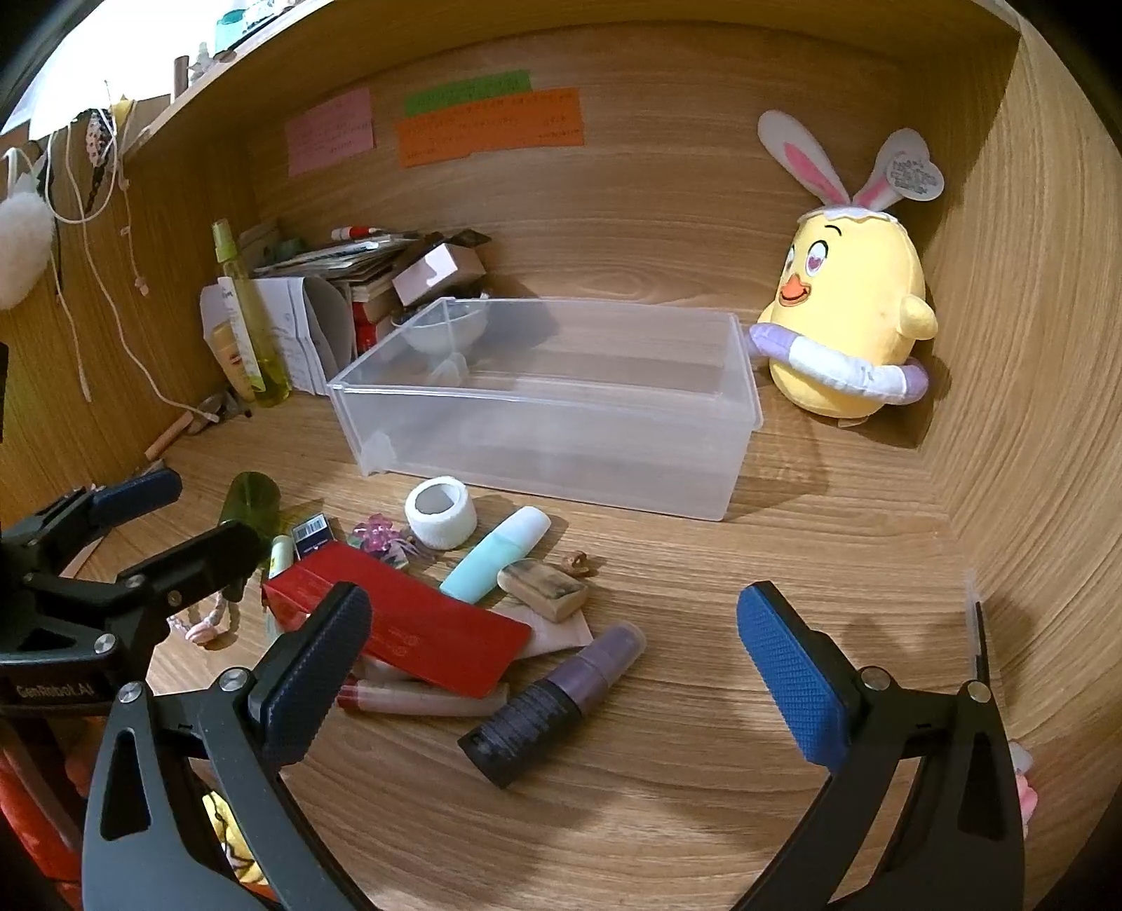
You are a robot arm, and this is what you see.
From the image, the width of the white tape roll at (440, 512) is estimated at 0.04 m.
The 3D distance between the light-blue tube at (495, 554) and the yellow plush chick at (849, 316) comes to 0.28 m.
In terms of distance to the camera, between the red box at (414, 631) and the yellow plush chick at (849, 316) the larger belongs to the yellow plush chick.
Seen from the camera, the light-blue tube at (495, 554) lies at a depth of 0.22 m.
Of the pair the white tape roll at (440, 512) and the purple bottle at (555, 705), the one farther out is the white tape roll.
